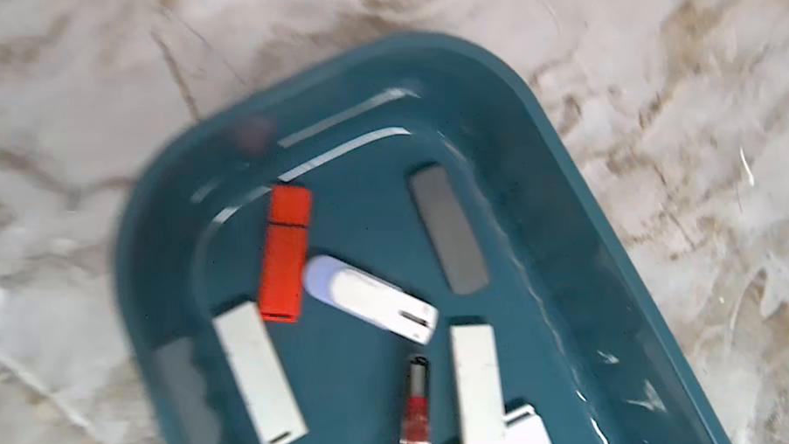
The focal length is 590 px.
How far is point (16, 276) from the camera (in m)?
0.25
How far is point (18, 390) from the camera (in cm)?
24.4
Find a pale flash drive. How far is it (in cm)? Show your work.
Position in the image: (336, 282)
Endpoints: (305, 268), (433, 330)
Span in the image = sqrt((433 - 305)^2 + (330 - 268)^2) = 142 px
Real span ≈ 6.0 cm
Distance = focal length * real span / span in the image = 590 * 6.0 / 142 = 24.9 cm
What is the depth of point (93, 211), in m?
0.26
